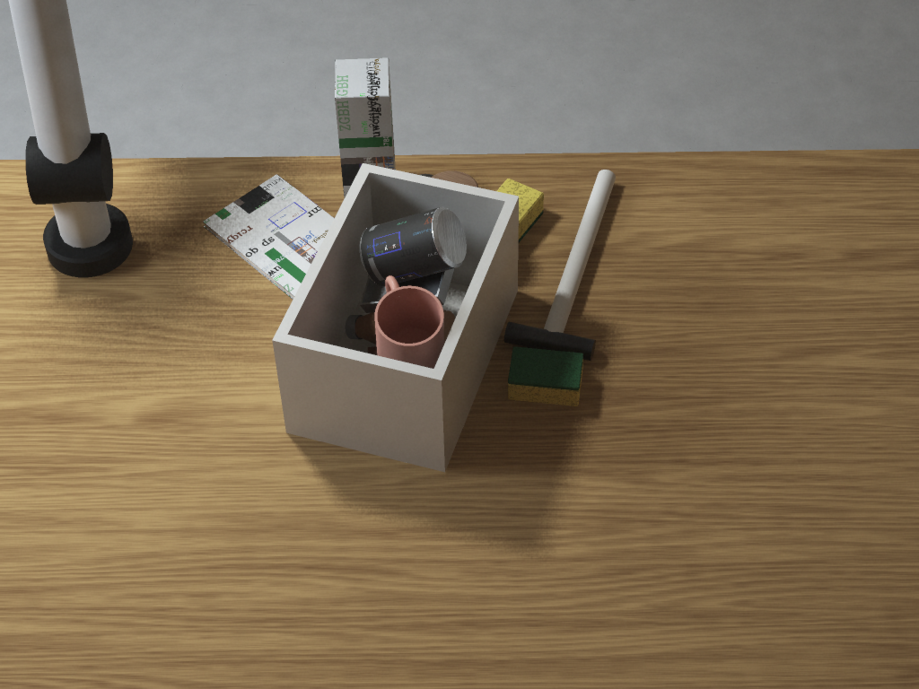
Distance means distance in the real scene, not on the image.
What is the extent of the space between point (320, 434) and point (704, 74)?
164.2 cm

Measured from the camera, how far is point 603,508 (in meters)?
2.004

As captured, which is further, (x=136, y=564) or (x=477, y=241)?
(x=477, y=241)

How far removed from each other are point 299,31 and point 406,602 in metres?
1.874

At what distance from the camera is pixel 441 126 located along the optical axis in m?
3.345

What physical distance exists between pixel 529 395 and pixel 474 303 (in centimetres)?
16.7

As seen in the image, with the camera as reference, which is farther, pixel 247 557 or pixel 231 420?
pixel 231 420

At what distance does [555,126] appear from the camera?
333.9cm

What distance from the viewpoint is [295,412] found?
204.5cm

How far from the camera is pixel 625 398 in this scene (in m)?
2.109

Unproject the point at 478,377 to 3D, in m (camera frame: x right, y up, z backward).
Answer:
(0.023, -0.040, -2.108)

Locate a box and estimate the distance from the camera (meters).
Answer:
(363, 116), 2.198 meters

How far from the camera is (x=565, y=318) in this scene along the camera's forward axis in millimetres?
2169

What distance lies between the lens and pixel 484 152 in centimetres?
329.7

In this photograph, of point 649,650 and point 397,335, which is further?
point 397,335

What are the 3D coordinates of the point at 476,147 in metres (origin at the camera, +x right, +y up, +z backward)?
(0.032, 0.374, -3.305)

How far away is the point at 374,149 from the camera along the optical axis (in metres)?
2.242

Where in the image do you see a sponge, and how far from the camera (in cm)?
[545, 376], 208.6 cm

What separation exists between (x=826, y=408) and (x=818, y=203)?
351 mm
